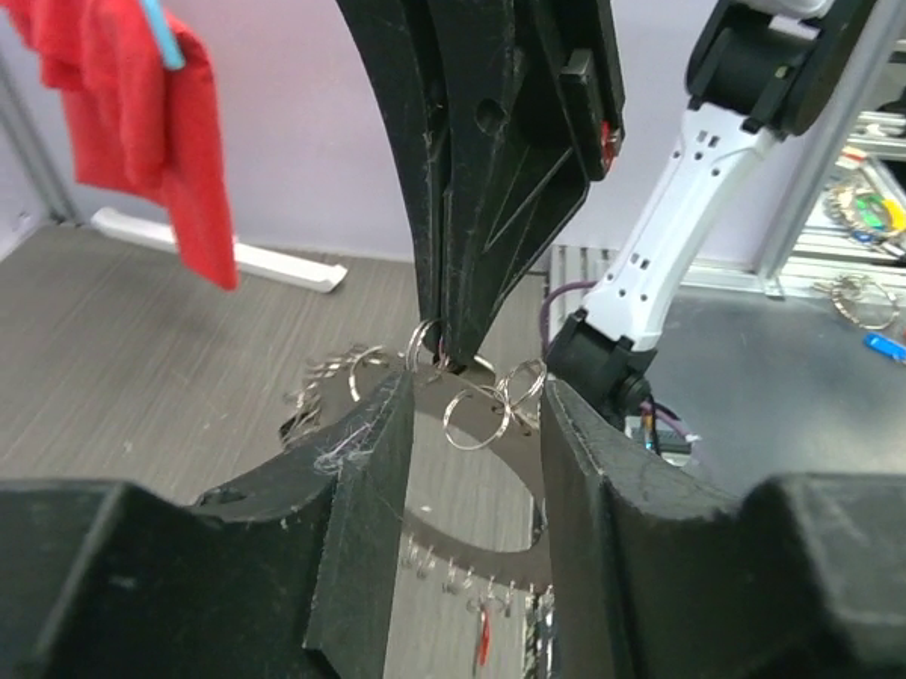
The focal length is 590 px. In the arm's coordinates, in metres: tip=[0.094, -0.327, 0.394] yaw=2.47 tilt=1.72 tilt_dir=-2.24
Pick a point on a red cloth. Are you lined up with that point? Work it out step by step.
Red cloth: pixel (142, 119)
Where the gripper would land, going straight down: below the image
Gap right in the image ≈ -0.256 m
Gap up in the image ≈ 0.335 m
Image right, in the arm's axes = (cos(yaw), sin(yaw)) = (cos(2.47), sin(2.47)) = (-0.783, 0.622)
Image up, in the arm's axes = (-sin(yaw), cos(yaw)) = (-0.622, -0.783)
Move = gap right × image right + gap up × image up = -0.256 × (-0.783, 0.622) + 0.335 × (-0.622, -0.783) = (-0.008, -0.422) m
Goal = tip + move = (0.094, -0.327) + (-0.008, -0.422) = (0.086, -0.749) m
Distance to move = √((-0.008)² + (-0.422)²) = 0.422 m
Lined up (within 0.02 m)? 0.422 ≥ 0.02, so no
